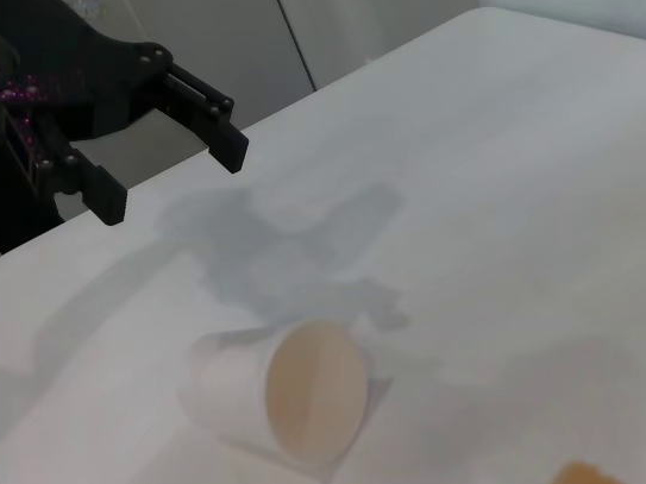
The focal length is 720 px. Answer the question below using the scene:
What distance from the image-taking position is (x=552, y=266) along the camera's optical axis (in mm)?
430

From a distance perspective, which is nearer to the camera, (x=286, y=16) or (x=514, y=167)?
(x=514, y=167)

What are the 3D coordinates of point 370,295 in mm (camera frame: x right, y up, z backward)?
(31, -35, -468)

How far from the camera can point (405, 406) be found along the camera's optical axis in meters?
0.38

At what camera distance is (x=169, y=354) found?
0.49 m

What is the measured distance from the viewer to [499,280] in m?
0.44

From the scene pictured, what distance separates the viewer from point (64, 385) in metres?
0.50

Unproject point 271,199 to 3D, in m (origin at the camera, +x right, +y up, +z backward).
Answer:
(-0.044, 0.037, -0.620)

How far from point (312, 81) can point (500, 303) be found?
4.777 ft

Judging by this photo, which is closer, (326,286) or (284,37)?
(326,286)

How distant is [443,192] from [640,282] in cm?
17.7

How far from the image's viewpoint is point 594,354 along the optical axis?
0.37m

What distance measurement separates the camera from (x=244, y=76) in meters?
1.76

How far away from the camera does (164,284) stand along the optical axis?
566 millimetres

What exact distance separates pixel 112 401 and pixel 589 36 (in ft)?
1.71

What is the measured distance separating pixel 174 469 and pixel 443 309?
17.8 cm

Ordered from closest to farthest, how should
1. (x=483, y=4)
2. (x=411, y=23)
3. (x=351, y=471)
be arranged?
(x=351, y=471) < (x=483, y=4) < (x=411, y=23)

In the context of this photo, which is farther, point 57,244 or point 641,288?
point 57,244

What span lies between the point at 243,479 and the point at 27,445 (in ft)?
0.55

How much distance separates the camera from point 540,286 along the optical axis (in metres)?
0.42

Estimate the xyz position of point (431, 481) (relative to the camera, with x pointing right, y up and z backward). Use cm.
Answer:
(5.1, -11.3, -33.9)

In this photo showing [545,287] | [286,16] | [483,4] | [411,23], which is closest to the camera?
[545,287]

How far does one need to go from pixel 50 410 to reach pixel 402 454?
0.25 meters
